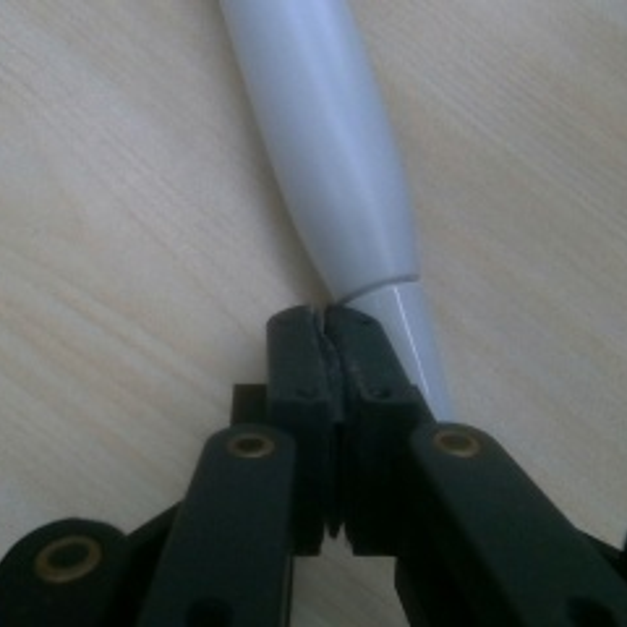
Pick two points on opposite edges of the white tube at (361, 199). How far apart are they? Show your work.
Physical span: about 2.6 cm
Endpoints: (294, 222), (406, 185)
Apparent span = sqrt((406 - 294)^2 + (222 - 185)^2) = 118 px
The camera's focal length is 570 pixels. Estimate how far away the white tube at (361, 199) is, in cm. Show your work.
Distance from the camera = focal length * physical span / apparent span = 570 * 2.6 / 118 = 12.6 cm
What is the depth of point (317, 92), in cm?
12.2
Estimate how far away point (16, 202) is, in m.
0.13
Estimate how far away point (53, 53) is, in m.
0.14
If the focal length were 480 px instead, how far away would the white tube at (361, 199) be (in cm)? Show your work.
Distance from the camera = focal length * physical span / apparent span = 480 * 2.6 / 118 = 10.6 cm
